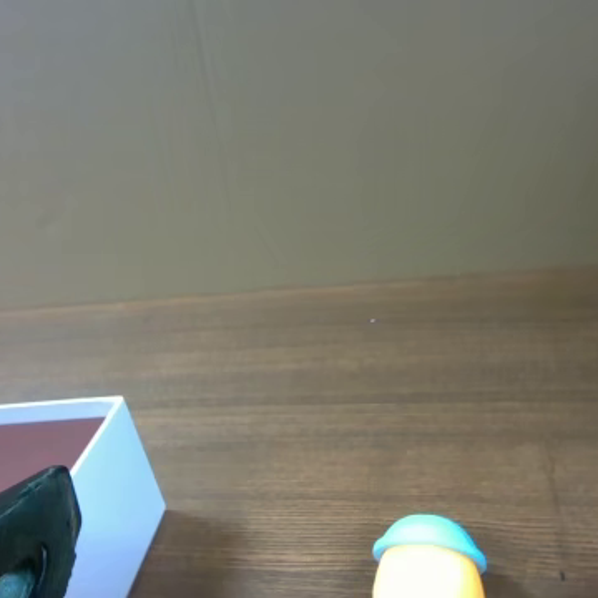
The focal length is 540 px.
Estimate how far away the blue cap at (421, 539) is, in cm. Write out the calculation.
True size ≈ 4.4 cm
Opposite edges: (384, 535), (475, 545)
Apparent size = √((475 − 384)² + (545 − 535)²) = 92 px
Distance = focal length × true size ÷ apparent size = 540 × 4.4 ÷ 92 = 25.8 cm
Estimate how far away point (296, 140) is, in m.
0.57
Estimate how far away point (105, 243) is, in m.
0.65
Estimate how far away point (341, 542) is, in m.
0.31
